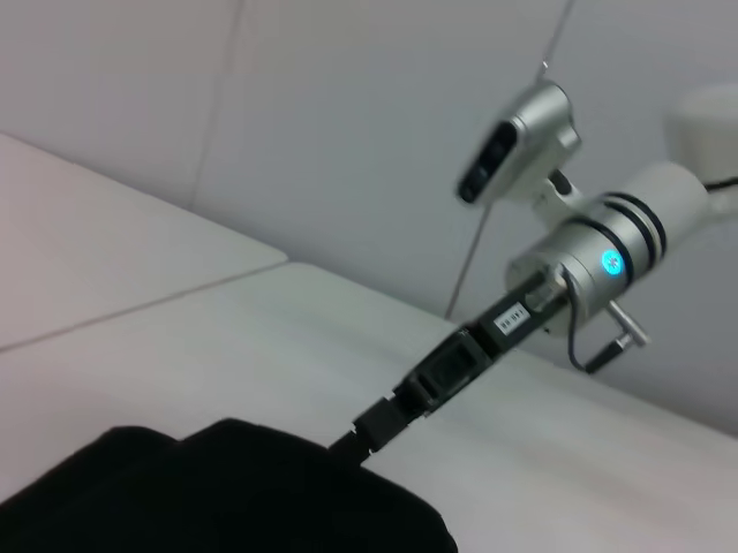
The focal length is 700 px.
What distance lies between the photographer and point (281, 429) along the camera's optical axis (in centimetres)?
48.2

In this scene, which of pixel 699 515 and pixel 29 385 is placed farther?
pixel 699 515

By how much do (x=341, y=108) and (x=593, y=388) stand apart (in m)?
0.437

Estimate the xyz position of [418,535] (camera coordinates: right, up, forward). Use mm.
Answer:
(31, -140, 389)

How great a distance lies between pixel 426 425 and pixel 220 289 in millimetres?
260

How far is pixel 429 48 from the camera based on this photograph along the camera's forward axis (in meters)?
0.811

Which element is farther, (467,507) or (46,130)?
(46,130)

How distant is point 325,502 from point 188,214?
599 millimetres

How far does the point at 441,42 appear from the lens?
80.6 cm

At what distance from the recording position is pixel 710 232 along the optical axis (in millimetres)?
755

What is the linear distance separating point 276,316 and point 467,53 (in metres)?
0.376

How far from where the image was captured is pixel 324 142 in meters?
0.869

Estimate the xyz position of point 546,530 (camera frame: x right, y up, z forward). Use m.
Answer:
(0.122, -0.165, 0.467)

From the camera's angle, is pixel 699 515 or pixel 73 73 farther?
pixel 73 73

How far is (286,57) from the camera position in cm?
86.3

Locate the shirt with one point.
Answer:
(232, 495)

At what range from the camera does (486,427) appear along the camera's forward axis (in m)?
0.588

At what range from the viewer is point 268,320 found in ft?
2.175
